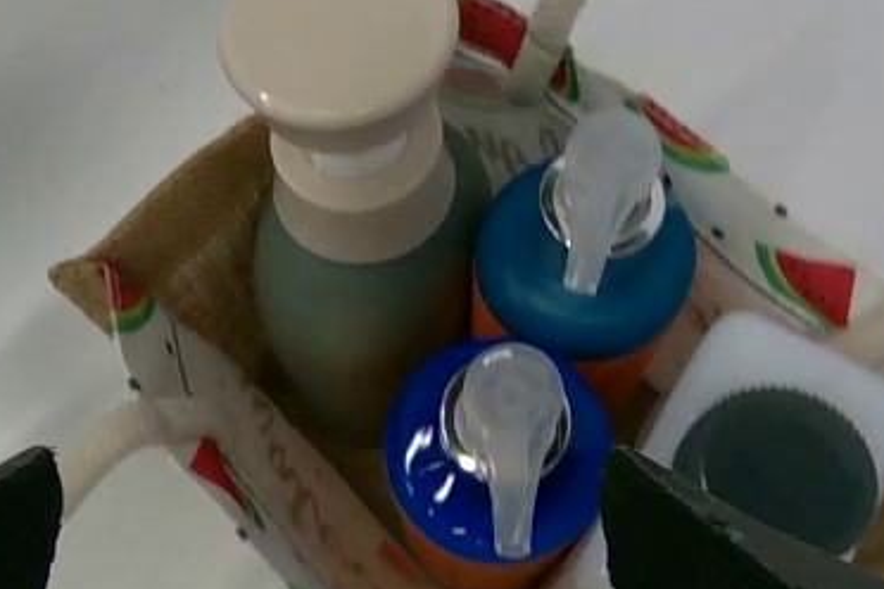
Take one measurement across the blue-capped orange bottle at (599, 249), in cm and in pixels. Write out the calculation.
True size ≈ 5.3 cm
Edges: (501, 194), (685, 298)
Size in pixels = √((685 - 501)² + (298 - 194)²) = 211 px
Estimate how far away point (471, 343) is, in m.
0.238
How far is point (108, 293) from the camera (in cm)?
22.8
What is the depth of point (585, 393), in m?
0.226
